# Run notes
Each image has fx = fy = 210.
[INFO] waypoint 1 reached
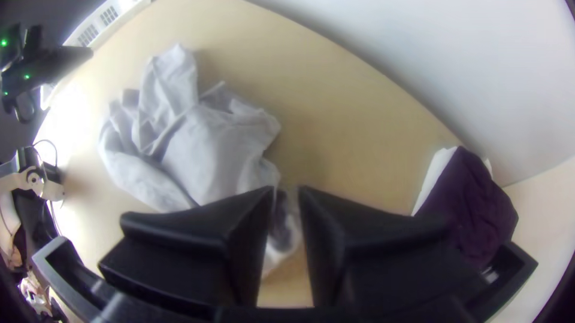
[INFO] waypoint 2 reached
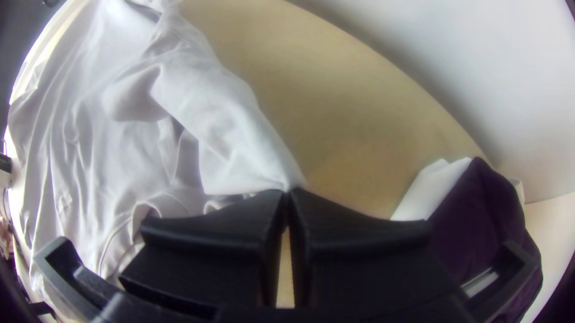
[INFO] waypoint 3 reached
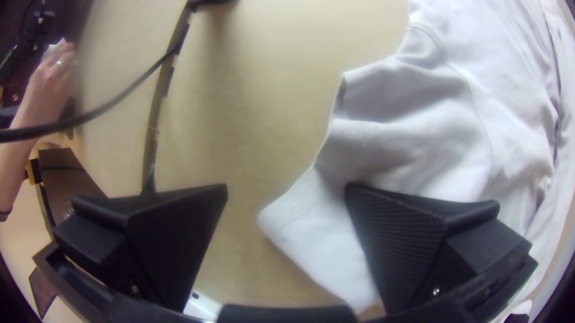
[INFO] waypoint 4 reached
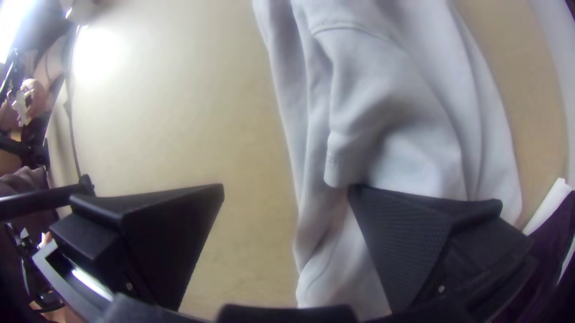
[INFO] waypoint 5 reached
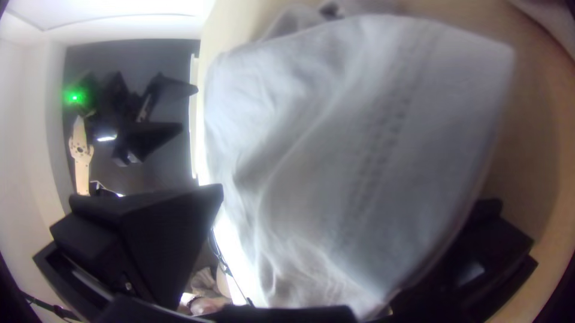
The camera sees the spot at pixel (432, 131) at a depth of 66 mm.
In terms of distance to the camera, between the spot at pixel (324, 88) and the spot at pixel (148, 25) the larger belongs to the spot at pixel (148, 25).
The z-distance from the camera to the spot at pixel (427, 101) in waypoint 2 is 191 mm.
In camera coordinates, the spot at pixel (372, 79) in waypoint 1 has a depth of 393 mm.
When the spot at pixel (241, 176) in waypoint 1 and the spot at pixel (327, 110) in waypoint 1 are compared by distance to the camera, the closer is the spot at pixel (241, 176) in waypoint 1.
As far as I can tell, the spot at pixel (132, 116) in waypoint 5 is 237 mm from the camera.
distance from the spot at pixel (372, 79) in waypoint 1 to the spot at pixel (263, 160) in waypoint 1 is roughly 292 mm
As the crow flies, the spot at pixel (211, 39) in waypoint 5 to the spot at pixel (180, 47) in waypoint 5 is 1359 mm.
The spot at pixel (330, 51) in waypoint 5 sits 109 mm from the camera.
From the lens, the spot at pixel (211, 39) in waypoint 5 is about 427 mm away.
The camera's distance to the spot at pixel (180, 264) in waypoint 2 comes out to 33 mm.
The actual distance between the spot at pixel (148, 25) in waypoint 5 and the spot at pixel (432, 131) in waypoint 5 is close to 1573 mm.
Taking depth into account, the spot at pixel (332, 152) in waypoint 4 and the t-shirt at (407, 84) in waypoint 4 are 54 mm apart.
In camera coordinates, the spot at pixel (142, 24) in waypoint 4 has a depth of 164 mm.
